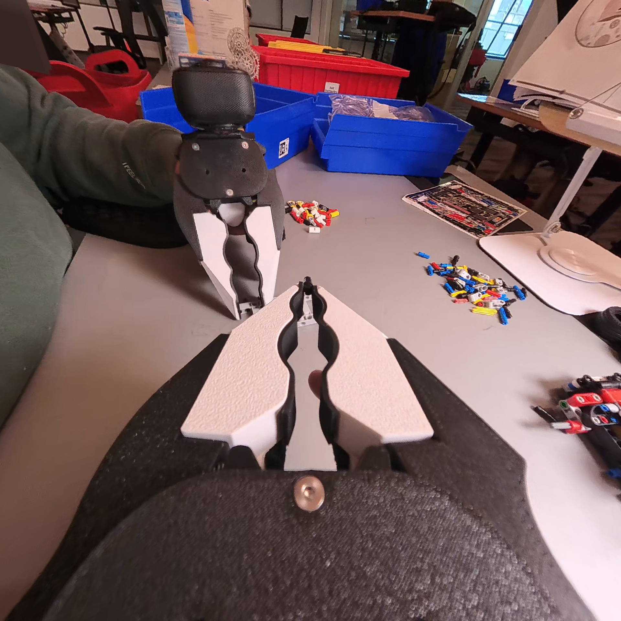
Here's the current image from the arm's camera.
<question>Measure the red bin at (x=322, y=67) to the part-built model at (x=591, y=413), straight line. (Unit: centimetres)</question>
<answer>Roughly 87.0 cm</answer>
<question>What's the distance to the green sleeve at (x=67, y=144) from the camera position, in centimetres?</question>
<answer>Roughly 30.3 cm</answer>
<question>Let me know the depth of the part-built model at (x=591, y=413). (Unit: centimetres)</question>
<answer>Roughly 20.0 cm</answer>
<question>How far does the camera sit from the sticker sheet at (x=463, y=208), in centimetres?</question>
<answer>Roughly 49.4 cm</answer>
